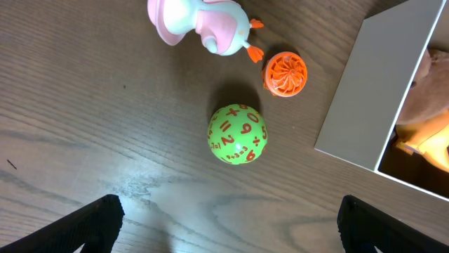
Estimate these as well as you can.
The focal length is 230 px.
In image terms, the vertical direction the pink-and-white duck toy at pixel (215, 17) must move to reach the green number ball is down.
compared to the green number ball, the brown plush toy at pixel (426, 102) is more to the right in this shot.
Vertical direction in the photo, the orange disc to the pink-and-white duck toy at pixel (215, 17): up.
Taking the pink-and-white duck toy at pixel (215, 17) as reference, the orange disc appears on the right side in the photo.
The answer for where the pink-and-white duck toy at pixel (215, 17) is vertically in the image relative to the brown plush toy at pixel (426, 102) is up.
